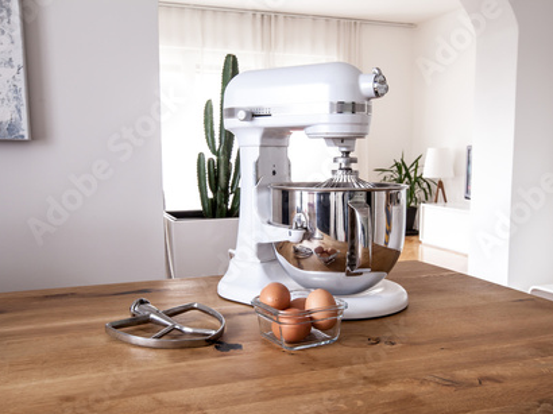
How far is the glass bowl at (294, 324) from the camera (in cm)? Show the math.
Opposite edges: (257, 321), (347, 305)
True size ~ 12.2 cm
Size in the image = sqrt((347 - 257)**2 + (321 - 305)**2) = 91 px
Focal length ~ 540 px
Distance from the camera = focal length * true size / size in the image = 540 * 12.2 / 91 = 72.4 cm
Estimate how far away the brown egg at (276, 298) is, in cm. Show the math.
Opposite edges: (258, 297), (290, 297)
True size ~ 4.5 cm
Size in the image = 290 - 258 = 32 px
Distance from the camera = focal length * true size / size in the image = 540 * 4.5 / 32 = 75.9 cm
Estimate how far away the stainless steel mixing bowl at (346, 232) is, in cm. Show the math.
Opposite edges: (270, 221), (405, 221)
True size ~ 21.0 cm
Size in the image = 405 - 270 = 135 px
Distance from the camera = focal length * true size / size in the image = 540 * 21.0 / 135 = 84.0 cm
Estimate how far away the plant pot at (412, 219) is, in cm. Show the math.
Opposite edges: (411, 205), (412, 235)
True size ~ 33.7 cm
Size in the image = sqrt((412 - 411)**2 + (235 - 205)**2) = 30 px
Distance from the camera = focal length * true size / size in the image = 540 * 33.7 / 30 = 606.6 cm
